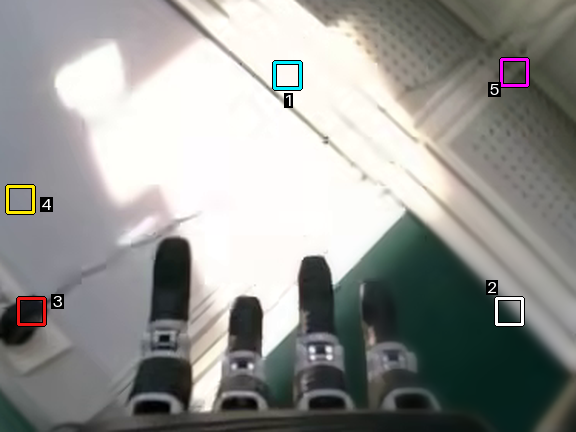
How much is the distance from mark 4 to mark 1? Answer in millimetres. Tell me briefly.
425 millimetres

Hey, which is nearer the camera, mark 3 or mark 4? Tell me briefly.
Mark 3 is closer to the camera.

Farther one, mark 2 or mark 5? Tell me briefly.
Looks like mark 5.

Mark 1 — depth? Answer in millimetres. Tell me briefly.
Maybe 860 millimetres.

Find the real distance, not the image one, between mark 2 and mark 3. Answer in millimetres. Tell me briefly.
Roughly 629 millimetres.

